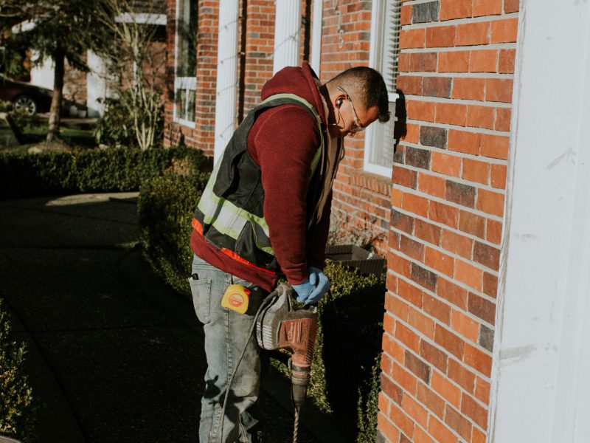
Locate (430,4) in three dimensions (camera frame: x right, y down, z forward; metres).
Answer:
(0.49, -0.79, 2.79)

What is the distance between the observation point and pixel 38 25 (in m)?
15.9

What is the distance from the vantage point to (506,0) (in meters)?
2.39

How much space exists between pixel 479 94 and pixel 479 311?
71 centimetres

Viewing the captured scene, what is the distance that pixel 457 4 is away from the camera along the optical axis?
262 centimetres

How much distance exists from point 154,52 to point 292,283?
21.6 metres

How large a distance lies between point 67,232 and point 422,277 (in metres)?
7.25

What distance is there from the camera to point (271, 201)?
2.85m

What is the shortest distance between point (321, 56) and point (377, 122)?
1145 mm

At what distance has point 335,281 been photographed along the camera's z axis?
15.7 feet

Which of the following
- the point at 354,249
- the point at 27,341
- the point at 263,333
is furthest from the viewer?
the point at 354,249

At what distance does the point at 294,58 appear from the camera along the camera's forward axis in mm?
6930

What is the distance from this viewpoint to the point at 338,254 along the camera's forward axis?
6289 millimetres

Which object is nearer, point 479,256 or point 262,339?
point 479,256

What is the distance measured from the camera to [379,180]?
22.2 feet

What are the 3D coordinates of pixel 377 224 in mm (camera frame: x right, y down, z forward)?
(735, 23, 6805)

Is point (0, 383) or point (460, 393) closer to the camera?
point (460, 393)

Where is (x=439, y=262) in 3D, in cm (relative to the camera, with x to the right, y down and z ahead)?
(52, 15, 274)

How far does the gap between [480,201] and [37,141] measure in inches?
744

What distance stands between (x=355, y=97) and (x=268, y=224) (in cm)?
62

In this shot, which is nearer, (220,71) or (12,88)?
(220,71)

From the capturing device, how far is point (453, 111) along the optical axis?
8.67 feet

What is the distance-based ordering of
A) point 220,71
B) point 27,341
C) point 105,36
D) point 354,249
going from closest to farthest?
point 27,341
point 354,249
point 220,71
point 105,36
